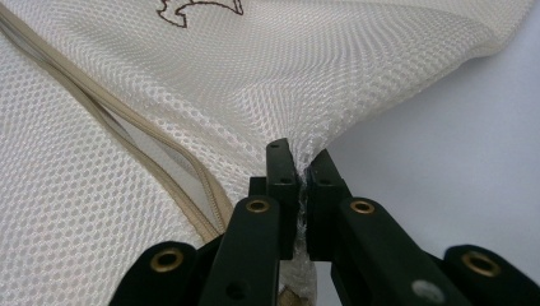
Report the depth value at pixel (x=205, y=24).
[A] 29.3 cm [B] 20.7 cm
[B] 20.7 cm
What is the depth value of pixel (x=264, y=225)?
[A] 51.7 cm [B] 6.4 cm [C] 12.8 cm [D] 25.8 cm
[B] 6.4 cm
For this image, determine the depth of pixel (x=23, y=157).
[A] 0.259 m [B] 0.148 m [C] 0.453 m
[B] 0.148 m
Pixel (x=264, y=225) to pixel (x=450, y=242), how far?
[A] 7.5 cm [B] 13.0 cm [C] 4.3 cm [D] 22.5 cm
[B] 13.0 cm
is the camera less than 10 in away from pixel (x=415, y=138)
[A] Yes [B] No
[A] Yes
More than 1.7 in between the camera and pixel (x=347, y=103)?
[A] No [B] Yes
[B] Yes
